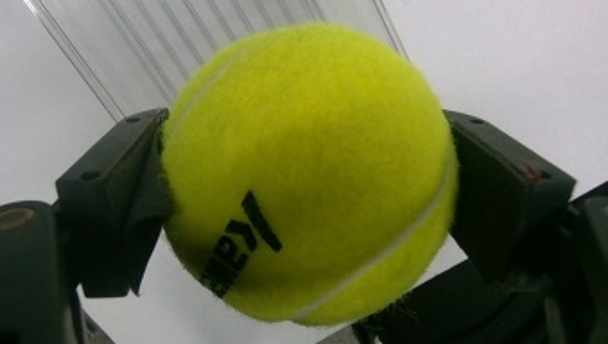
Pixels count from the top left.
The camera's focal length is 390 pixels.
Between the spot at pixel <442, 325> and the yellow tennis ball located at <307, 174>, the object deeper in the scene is the spot at pixel <442, 325>.
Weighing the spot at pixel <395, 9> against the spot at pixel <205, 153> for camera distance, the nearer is the spot at pixel <205, 153>.
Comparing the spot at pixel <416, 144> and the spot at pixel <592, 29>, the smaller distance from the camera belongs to the spot at pixel <416, 144>.
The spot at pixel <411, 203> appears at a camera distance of 7.5 cm.
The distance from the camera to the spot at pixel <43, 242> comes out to 6.3 cm.
